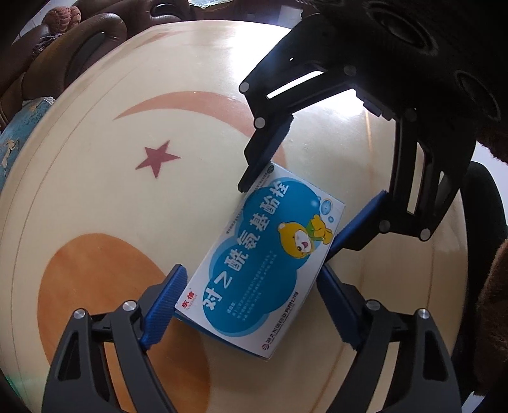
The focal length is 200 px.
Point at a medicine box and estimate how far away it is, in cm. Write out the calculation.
Position in the image: (264, 267)
Edges: (221, 235), (309, 289)
Span in pixels = sqrt((309 - 221)**2 + (289 - 235)**2) = 103 px
Physical span ~ 5.6 cm
Distance from the camera = focal length * physical span / span in pixels = 200 * 5.6 / 103 = 10.9 cm
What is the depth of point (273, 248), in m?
0.104
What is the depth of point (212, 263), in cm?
9.7
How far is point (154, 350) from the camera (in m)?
0.098
